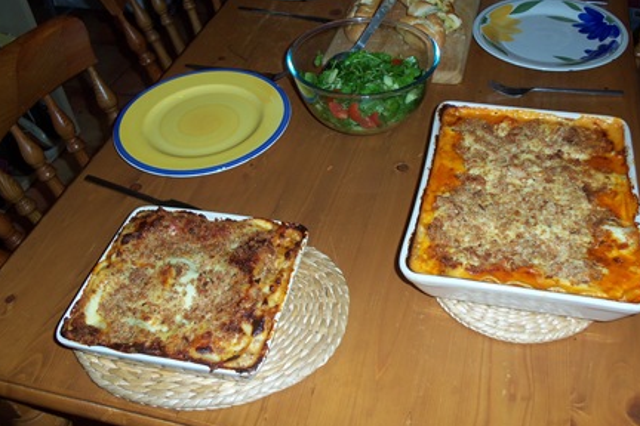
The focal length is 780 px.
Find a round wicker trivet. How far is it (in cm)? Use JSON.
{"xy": [279, 369], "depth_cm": 90.6}
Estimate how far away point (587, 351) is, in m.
0.919
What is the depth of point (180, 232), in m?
0.952
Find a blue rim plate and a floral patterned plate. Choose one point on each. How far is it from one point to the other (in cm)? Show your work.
Blue rim plate: pixel (202, 123), depth ≈ 119.4 cm
Floral patterned plate: pixel (550, 33), depth ≈ 135.0 cm
Difference in the image plane ≈ 59.2 cm
Depth difference = 135.0 − 119.4 = 15.6 cm
Distance = √(difference in the image plane² + depth difference²) = √(59.2² + 15.6²) = 61.2 cm
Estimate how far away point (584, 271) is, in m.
0.877
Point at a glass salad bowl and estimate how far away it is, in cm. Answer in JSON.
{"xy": [362, 74], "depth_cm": 117.3}
